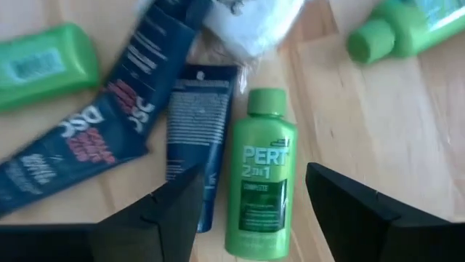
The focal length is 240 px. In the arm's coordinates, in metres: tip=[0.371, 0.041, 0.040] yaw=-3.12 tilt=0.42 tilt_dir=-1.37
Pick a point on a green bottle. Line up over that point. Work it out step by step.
Green bottle: at (263, 171)
Where the gripper would land: (259, 167)
Error right in the picture: about 0.002 m
Error up in the picture: about -0.003 m
Picture right, in the arm's axes = (cos(yaw), sin(yaw)) = (cos(-3.12), sin(-3.12)) = (-1.000, -0.022)
Picture up, in the arm's axes = (-sin(yaw), cos(yaw)) = (0.022, -1.000)
Move = error right * picture right + error up * picture up = 0.002 * (-1.000, -0.022) + (-0.003) * (0.022, -1.000) = (-0.002, 0.003) m
Target = tip + move = (0.371, 0.041) + (-0.002, 0.003) = (0.369, 0.044) m
Length of the move = sqrt((-0.002)^2 + 0.003^2) = 0.004 m
Lined up already (within 0.02 m)? 0.004 < 0.02, so yes
